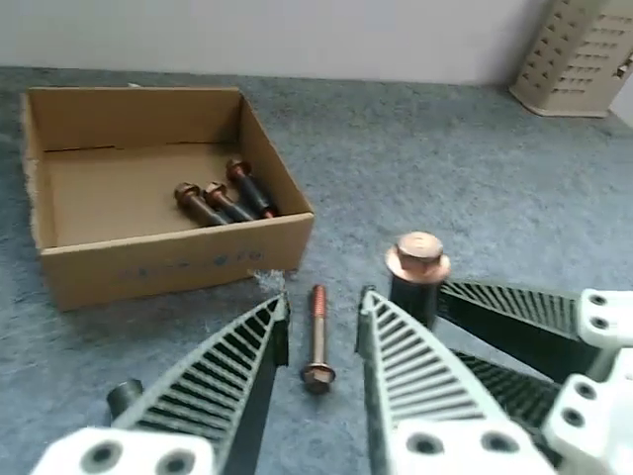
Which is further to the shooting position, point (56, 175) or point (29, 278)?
point (56, 175)

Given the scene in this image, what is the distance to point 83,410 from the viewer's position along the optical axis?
0.22 metres

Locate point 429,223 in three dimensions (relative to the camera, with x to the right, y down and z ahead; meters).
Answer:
(0.097, -0.012, 0.381)

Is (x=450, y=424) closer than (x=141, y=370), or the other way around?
(x=450, y=424)

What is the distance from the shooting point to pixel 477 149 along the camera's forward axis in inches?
19.12

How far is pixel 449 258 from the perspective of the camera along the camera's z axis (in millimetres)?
356

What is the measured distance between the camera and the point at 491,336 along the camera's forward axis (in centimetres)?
16.4

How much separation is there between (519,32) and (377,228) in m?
0.42

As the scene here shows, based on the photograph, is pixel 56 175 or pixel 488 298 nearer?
pixel 488 298

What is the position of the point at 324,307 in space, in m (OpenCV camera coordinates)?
(0.006, 0.045, 0.290)

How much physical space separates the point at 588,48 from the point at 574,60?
0.02 meters

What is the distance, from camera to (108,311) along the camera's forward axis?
26.3 cm

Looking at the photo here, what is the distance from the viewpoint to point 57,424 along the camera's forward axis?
21.7 cm

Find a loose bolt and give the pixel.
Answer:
[317, 341]

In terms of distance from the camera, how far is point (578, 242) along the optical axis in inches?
16.03

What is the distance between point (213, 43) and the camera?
45.4 centimetres

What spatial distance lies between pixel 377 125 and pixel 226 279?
0.27m

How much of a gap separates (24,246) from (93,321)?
7.4cm
